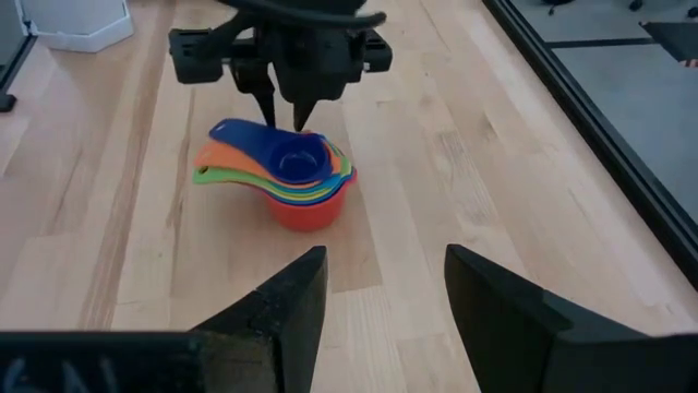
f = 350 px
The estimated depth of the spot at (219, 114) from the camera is 43 centimetres.
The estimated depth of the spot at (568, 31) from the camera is 229 centimetres.
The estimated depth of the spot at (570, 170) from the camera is 41 centimetres.
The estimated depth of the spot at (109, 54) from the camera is 49 centimetres.
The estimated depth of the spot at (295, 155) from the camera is 31 centimetres.
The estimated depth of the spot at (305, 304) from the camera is 7 centimetres.
